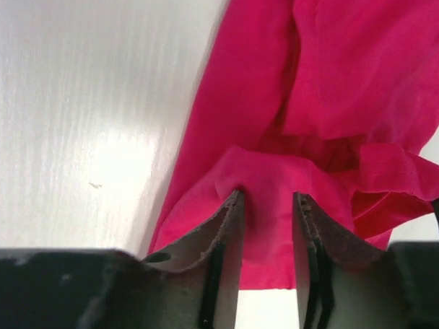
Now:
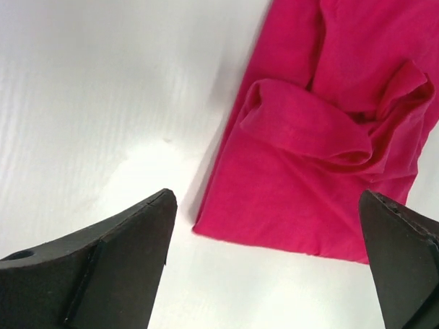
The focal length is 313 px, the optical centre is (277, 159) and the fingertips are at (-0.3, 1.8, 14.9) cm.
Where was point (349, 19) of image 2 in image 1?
[332, 27]
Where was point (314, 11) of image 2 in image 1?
[286, 18]
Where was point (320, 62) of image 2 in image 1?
[296, 85]
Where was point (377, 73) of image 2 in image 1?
[367, 92]
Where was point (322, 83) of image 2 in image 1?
[298, 111]
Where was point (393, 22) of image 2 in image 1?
[390, 30]
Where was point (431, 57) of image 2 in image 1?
[431, 65]
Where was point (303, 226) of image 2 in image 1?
[272, 265]
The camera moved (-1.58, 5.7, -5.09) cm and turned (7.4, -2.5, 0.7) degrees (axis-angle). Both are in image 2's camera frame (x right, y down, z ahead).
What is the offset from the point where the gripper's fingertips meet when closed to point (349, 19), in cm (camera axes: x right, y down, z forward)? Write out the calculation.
In image 1: (332, 27)
Lens distortion: small
Corrected for the turn = (332, 27) rotated by (-7.4, 2.5, -0.7) degrees = (342, 71)
Parallax in y = 71 - 19 = 52 px
Pixels from centre = 71 - 159 = -88 px
Depth = (focal length * move down - pixels from centre * move ahead) / parallax = (313 * 5.7 - (-88) * (-5.09)) / 52 = (1784.1 - 447.92) / 52 = 1336.18 / 52 = 25.7 cm
Right of the camera ~ 5.9 cm
Down from the camera ~ -11.6 cm
Offset = (right, down, depth) - fingertips = (5.9, -11.6, 25.7) - (-0.3, 1.8, 14.9) = (6.2, -13.4, 10.8) cm
Would the fingertips close on that exact spot? no
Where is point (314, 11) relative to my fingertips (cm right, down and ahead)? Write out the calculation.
In image 1: (286, 18)
Lens distortion: small
Corrected for the turn = (286, 18) rotated by (-7.4, 2.5, -0.7) degrees = (298, 64)
Parallax in y = 64 - 11 = 53 px
Pixels from centre = 64 - 159 = -95 px
Depth = (focal length * move down - pixels from centre * move ahead) / parallax = (313 * 5.7 - (-95) * (-5.09)) / 53 = (1784.1 - 483.55) / 53 = 1300.55 / 53 = 24.5 cm
Right of the camera = (x - centre x) * depth / focal length = (314 - 277) * 24.5 / 313 = 2.9 cm
Down from the camera = (y - centre y) * depth / focal length = (11 - 159) * 24.5 / 313 = -11.6 cm
Offset = (right, down, depth) - fingertips = (2.9, -11.6, 24.5) - (-0.3, 1.8, 14.9) = (3.2, -13.4, 9.6) cm
Would the fingertips close on that exact spot? no
